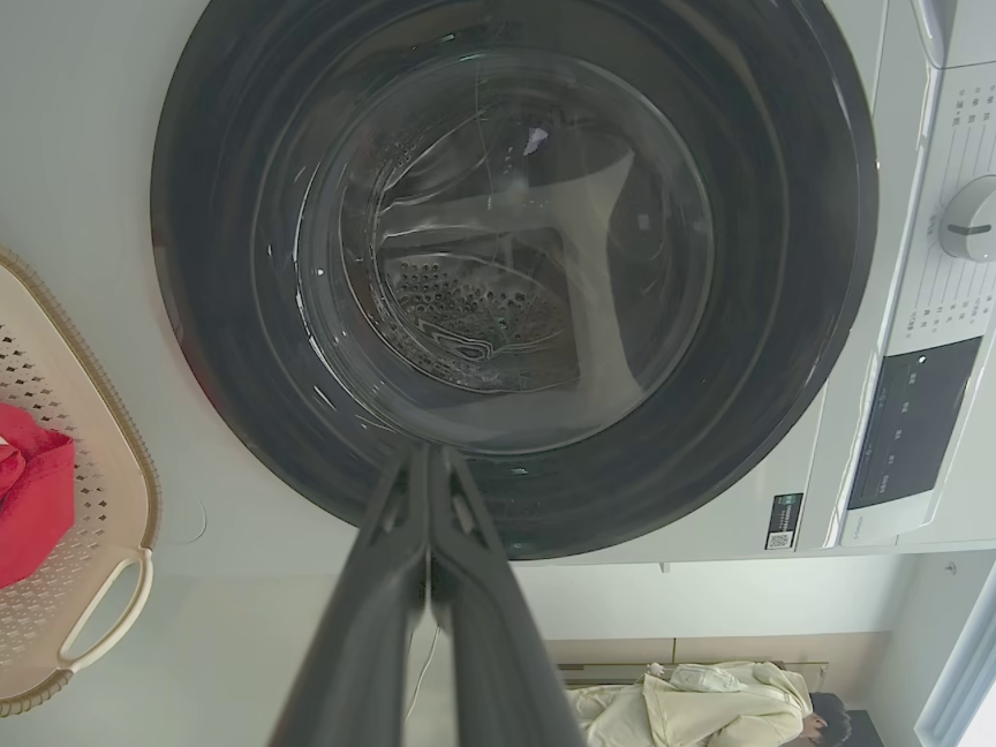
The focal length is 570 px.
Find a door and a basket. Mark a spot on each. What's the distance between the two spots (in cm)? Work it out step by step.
Door: pixel (218, 310), depth ≈ 37.2 cm
Basket: pixel (7, 635), depth ≈ 36.0 cm
Gap across the image ≈ 25.3 cm
Depth gap = 37.2 − 36.0 = 1.2 cm
Total distance = √(gap across the image² + depth gap²) = √(25.3² + 1.2²) = 25.3 cm
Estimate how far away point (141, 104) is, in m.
0.34
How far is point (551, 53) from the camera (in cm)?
32.6
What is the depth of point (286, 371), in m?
0.40
